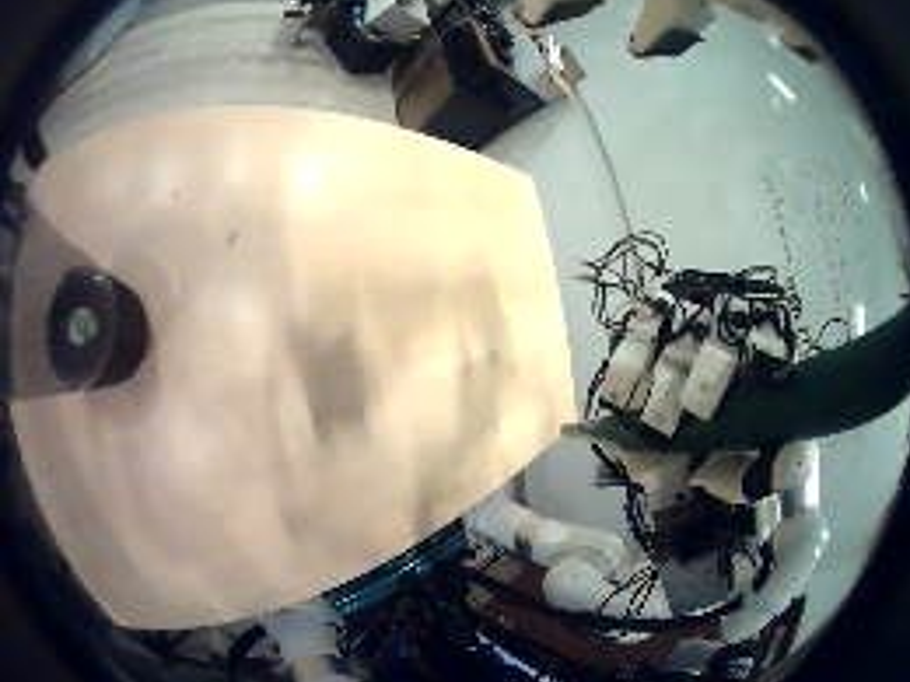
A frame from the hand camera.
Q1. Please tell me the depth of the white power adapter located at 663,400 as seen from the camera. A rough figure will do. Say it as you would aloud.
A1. ten centimetres

